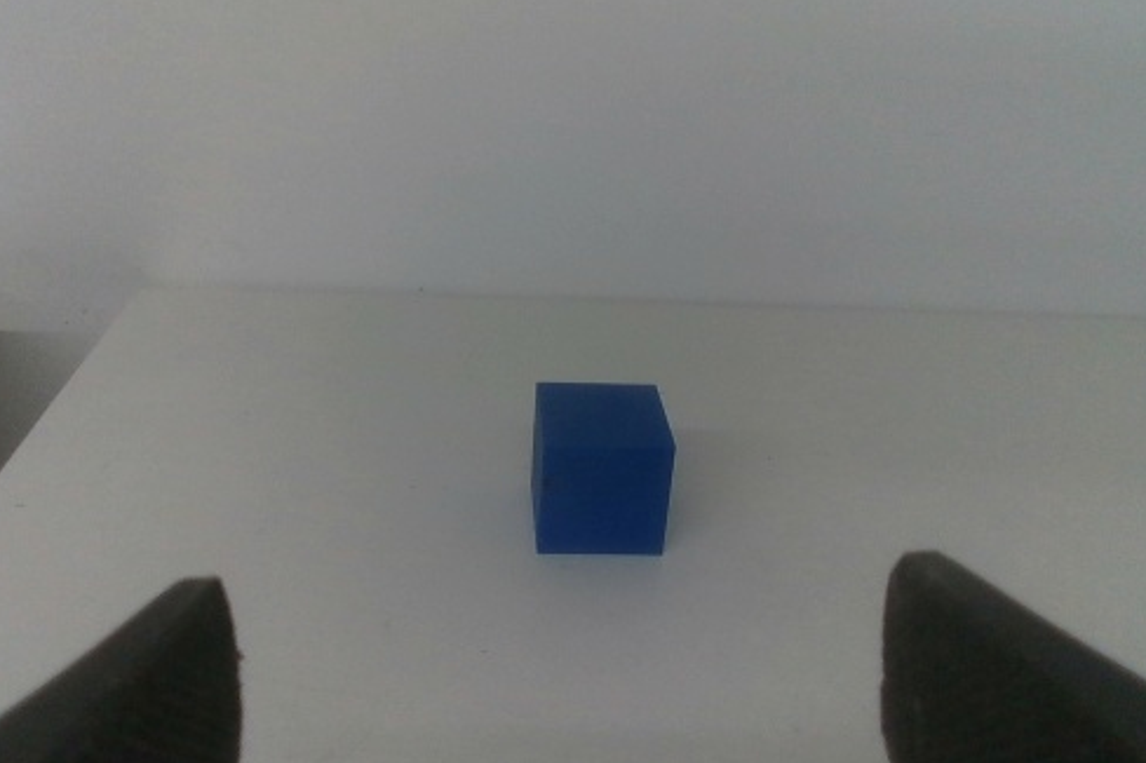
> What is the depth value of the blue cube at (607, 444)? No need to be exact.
Close to 39 cm.
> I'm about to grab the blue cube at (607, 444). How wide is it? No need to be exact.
That'd be about 5 cm.
